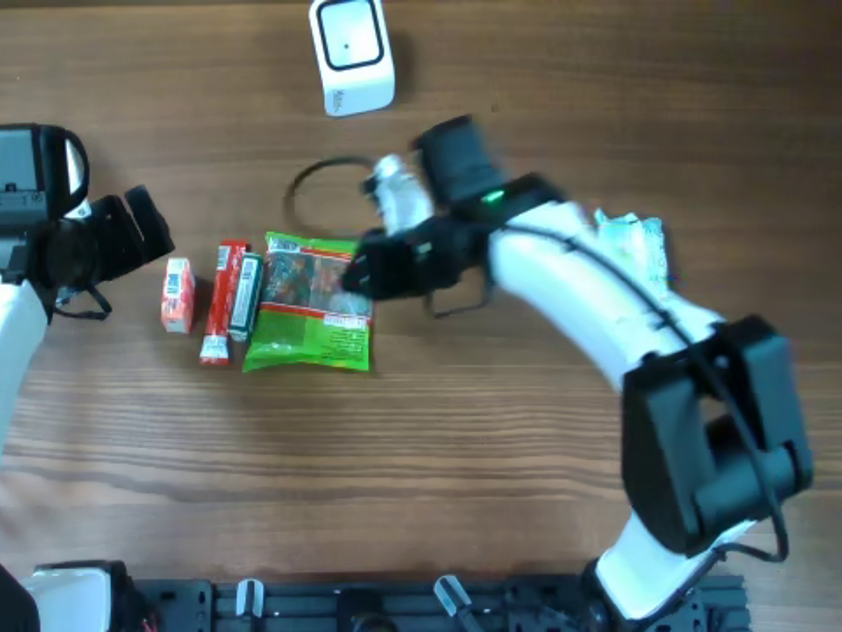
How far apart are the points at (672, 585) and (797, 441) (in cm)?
18.2
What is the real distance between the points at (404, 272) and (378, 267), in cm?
2.9
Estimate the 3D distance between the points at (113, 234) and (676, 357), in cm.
47.1
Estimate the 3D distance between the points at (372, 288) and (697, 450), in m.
0.385
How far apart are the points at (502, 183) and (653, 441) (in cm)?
29.5
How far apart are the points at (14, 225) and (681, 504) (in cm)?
45.7
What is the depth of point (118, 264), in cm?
71.3
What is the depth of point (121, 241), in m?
0.710
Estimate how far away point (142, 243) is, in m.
0.718
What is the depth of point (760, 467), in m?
0.468
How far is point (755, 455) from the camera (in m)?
0.470
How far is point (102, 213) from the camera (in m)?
0.708
